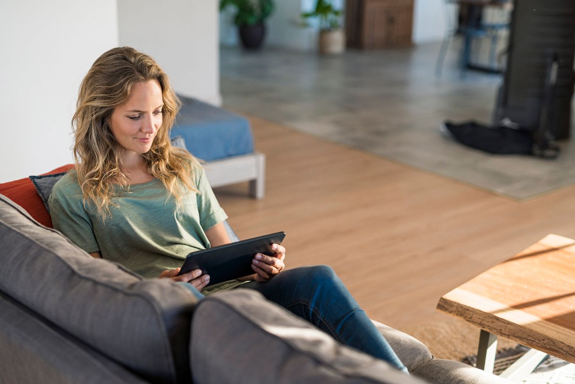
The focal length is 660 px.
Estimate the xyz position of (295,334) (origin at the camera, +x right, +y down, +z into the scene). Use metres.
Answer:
(0.01, 0.21, 0.96)

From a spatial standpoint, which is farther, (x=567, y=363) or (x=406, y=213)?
(x=406, y=213)

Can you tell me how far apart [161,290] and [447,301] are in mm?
1107

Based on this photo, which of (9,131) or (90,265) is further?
(9,131)

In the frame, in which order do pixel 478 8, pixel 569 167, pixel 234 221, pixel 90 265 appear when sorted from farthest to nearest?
1. pixel 478 8
2. pixel 569 167
3. pixel 234 221
4. pixel 90 265

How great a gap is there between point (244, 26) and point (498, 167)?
18.9 ft

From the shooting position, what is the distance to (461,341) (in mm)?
2506

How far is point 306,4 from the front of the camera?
968cm

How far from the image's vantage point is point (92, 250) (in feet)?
5.70

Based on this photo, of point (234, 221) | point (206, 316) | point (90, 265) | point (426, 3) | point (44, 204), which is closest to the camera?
point (206, 316)

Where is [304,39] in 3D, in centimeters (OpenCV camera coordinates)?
(25, -224, 981)

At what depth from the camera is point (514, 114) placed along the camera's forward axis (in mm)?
5348

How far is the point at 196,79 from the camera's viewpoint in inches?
236

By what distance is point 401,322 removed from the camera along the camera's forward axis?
8.63 ft

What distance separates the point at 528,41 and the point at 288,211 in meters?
2.59

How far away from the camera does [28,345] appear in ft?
3.61

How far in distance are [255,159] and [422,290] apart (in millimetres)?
1363

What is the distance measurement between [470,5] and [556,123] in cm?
341

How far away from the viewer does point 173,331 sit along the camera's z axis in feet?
3.30

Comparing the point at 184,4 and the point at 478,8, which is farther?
the point at 478,8

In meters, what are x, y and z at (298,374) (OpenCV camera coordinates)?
(0.01, 0.24, 0.87)

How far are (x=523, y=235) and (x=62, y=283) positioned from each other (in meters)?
2.87

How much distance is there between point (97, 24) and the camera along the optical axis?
2.74 m
